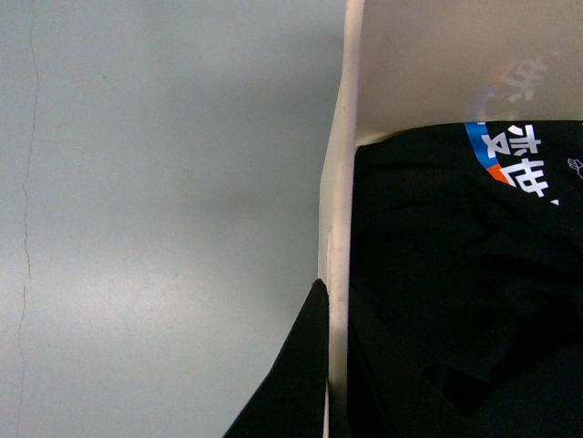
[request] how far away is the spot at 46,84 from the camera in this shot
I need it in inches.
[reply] 11.9
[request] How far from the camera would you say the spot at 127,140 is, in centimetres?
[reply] 29.9
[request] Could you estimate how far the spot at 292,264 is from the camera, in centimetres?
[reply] 29.0
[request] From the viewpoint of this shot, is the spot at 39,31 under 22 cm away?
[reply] No
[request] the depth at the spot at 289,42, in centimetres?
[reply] 30.2
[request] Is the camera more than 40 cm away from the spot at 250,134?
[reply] No
